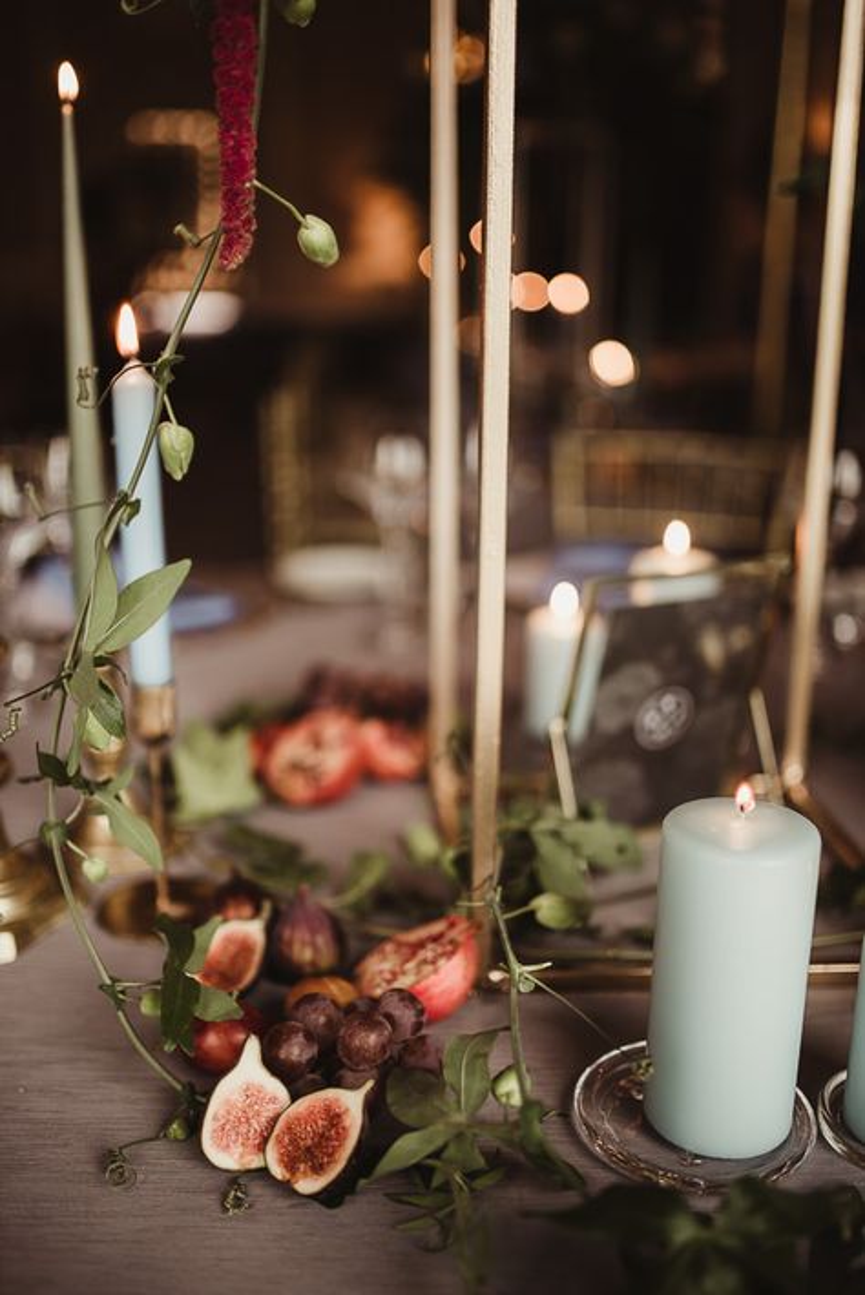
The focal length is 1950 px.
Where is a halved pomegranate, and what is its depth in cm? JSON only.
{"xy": [426, 965], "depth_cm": 83.8}
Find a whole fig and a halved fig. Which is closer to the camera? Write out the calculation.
Whole fig: at (305, 938), depth ≈ 85.8 cm
Halved fig: at (243, 1113), depth ≈ 75.1 cm
Comparison: 75.1 < 85.8
Answer: halved fig
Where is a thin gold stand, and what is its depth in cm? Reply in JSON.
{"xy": [165, 887], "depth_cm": 91.4}
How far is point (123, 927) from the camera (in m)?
0.926
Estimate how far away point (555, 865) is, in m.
0.907
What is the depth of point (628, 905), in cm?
95.6
